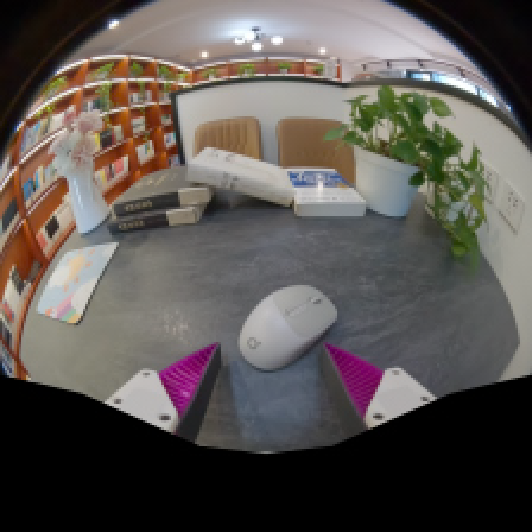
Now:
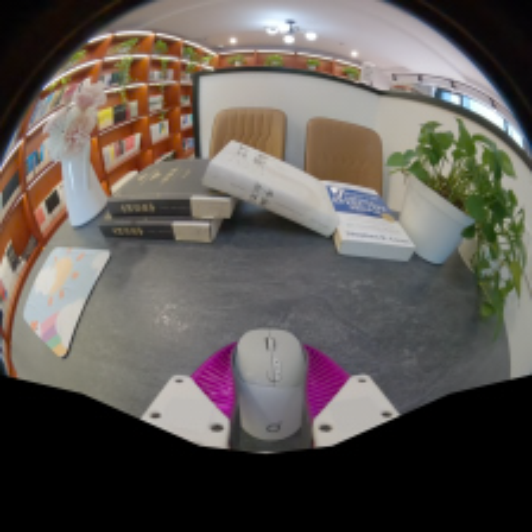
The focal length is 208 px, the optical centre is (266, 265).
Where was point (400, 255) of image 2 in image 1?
[354, 212]
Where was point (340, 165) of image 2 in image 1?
[313, 157]
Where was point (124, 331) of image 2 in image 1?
[131, 288]
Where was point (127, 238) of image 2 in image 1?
[130, 231]
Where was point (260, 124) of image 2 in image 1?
[236, 133]
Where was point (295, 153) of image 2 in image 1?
[271, 154]
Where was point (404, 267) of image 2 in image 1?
[360, 220]
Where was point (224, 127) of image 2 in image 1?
[204, 139]
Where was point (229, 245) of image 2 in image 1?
[210, 222]
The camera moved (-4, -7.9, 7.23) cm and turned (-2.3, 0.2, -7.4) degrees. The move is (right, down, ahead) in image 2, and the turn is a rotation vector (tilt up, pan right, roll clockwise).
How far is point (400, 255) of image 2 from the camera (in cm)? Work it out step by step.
Same point in image 1: (354, 212)
Lens distortion: too large to triangulate
Depth by eye ≈ 29.0 cm
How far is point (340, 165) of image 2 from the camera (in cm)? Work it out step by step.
Same point in image 1: (313, 157)
Lens distortion: too large to triangulate
Depth by eye ≈ 82.4 cm
